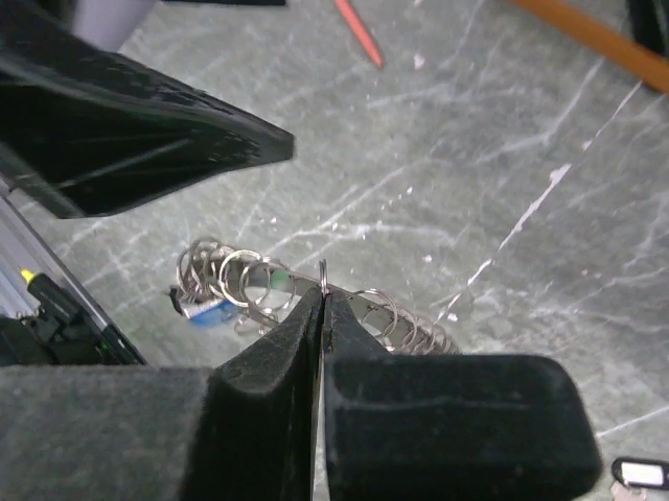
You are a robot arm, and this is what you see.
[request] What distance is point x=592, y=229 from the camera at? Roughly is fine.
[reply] Maybe 365 millimeters.
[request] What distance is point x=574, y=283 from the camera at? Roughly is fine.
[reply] Maybe 362 millimeters.
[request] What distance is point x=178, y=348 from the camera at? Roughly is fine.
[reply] Maybe 444 millimeters.
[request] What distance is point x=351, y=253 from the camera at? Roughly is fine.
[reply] Maybe 412 millimeters.
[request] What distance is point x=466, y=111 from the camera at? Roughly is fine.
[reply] Maybe 403 millimeters.
